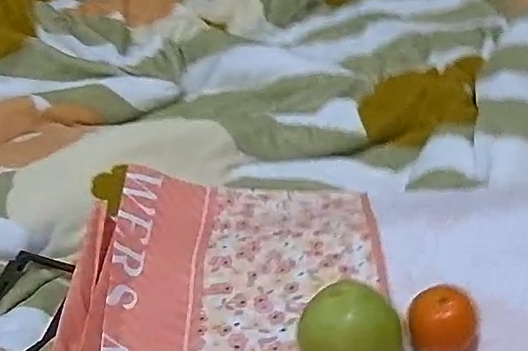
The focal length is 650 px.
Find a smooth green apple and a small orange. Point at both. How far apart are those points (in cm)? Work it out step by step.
Smooth green apple: at (347, 327), depth ≈ 30.4 cm
Small orange: at (444, 327), depth ≈ 32.0 cm
Gap in the image plane ≈ 4.8 cm
Depth gap = 32.0 - 30.4 = 1.6 cm
Distance = sqrt(gap in the image plane^2 + depth gap^2) = sqrt(4.8^2 + 1.6^2) = 5.1 cm
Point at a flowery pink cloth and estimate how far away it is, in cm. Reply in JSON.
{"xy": [192, 288], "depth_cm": 37.8}
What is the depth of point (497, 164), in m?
0.675
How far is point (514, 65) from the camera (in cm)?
80.8
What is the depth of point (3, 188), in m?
0.706
